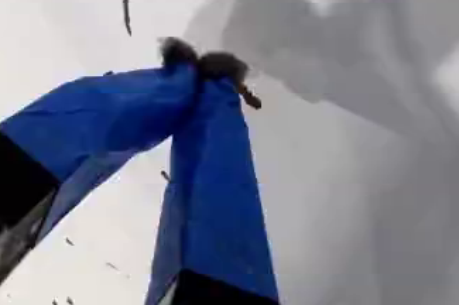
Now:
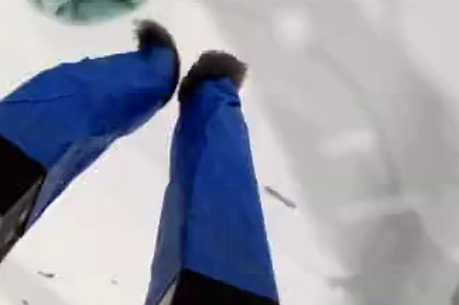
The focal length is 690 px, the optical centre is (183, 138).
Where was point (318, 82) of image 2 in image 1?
out of view
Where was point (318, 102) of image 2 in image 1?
out of view
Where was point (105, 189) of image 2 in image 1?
out of view
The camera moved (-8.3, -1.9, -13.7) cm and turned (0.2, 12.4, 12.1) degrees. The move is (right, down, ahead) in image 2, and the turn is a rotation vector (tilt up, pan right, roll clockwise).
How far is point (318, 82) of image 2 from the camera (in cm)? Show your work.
In image 1: out of view, so can't triangulate
Depth ≈ 29.2 cm
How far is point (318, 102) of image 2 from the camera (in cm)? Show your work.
In image 1: out of view, so can't triangulate
Depth ≈ 29.6 cm
